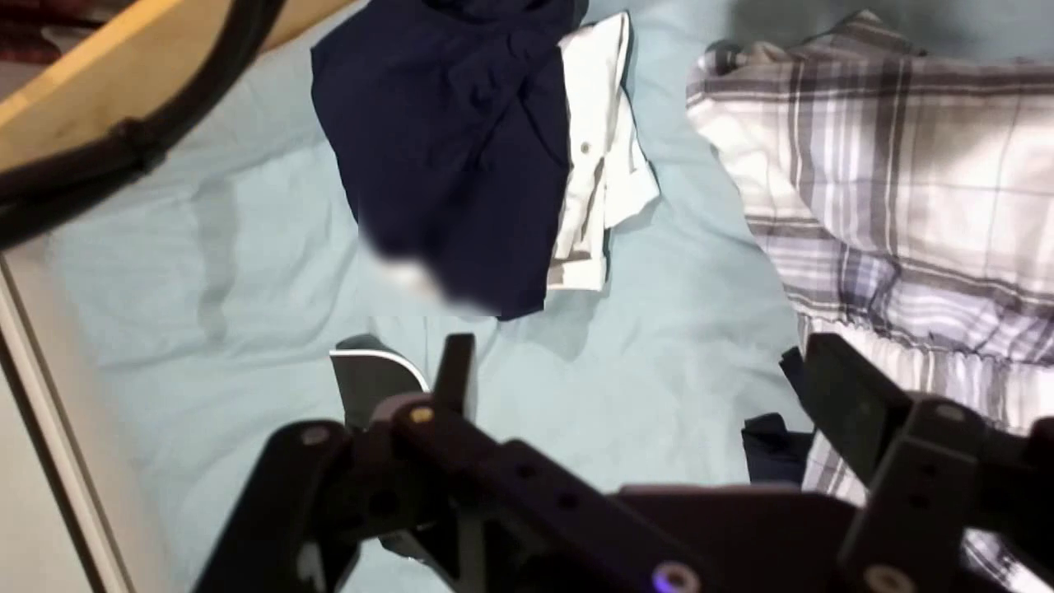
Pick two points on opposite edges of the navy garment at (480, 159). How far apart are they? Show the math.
Physical size ≈ 17.1 cm
Opposite edges: (337, 159), (569, 159)
Apparent size = 569 − 337 = 232 px
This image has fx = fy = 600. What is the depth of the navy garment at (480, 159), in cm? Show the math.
Distance from the camera = focal length × physical size / apparent size = 600 × 17.1 / 232 = 44.2 cm
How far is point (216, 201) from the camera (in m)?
0.74
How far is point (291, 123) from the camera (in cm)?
63.5
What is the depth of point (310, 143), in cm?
64.1
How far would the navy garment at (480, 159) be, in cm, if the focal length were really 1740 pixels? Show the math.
Distance from the camera = focal length × physical size / apparent size = 1740 × 17.1 / 232 = 128.3 cm
